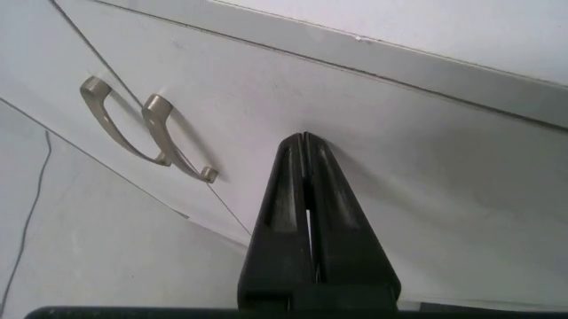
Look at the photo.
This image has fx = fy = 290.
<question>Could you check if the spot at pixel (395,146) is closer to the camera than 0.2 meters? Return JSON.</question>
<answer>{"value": true}</answer>
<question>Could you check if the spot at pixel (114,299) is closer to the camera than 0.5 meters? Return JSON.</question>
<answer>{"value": false}</answer>
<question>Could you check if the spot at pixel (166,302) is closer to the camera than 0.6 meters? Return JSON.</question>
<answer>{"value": false}</answer>
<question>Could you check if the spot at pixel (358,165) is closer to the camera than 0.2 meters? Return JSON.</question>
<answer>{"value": true}</answer>
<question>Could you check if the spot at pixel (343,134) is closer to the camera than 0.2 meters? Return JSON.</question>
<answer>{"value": true}</answer>
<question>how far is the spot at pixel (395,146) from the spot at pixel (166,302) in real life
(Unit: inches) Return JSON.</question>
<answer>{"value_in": 39.2}</answer>
